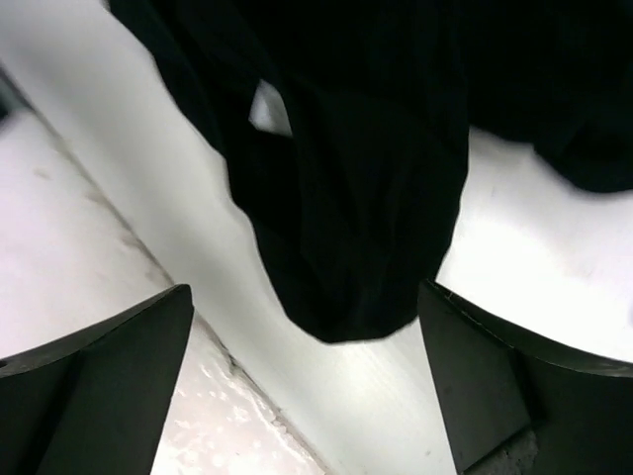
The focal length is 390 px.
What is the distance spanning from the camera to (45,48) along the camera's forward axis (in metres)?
0.306

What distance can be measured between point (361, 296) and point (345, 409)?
9.8cm

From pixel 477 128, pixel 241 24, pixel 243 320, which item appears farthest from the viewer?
pixel 243 320

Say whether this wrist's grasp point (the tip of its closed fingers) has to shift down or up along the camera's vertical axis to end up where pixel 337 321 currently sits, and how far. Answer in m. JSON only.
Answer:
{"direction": "down", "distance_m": 0.040}

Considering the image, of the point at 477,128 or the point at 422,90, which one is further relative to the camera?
the point at 477,128

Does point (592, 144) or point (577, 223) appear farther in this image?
point (577, 223)

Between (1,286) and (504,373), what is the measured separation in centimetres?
37.4

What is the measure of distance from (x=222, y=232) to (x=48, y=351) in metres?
0.224

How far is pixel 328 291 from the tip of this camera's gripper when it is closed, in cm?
13.9

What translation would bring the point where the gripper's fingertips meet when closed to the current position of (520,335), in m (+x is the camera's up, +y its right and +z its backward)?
(-0.003, 0.052, 0.059)

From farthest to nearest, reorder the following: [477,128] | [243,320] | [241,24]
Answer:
[243,320] → [477,128] → [241,24]

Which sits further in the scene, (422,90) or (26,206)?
(26,206)

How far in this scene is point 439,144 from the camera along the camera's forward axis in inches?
9.90

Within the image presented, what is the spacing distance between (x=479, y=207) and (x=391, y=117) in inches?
4.11

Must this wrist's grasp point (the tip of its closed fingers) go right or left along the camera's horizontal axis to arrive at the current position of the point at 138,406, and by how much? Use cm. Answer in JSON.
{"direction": "left", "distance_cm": 4.3}

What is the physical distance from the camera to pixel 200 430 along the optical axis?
0.308 metres

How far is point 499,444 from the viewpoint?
83mm

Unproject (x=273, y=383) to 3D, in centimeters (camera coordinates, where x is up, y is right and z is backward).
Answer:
(-11.2, -3.5, -30.6)

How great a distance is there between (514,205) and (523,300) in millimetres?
73

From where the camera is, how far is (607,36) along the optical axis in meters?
0.256

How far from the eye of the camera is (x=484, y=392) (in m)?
0.090

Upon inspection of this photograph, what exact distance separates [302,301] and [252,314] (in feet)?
0.139

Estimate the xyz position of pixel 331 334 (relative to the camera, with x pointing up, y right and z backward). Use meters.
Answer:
(-0.071, 0.010, -0.295)

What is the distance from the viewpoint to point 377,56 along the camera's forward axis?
0.817 feet

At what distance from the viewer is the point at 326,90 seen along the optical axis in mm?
251

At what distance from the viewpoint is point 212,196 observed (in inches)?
11.97

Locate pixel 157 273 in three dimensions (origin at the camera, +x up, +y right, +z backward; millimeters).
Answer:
(-26, -127, -307)
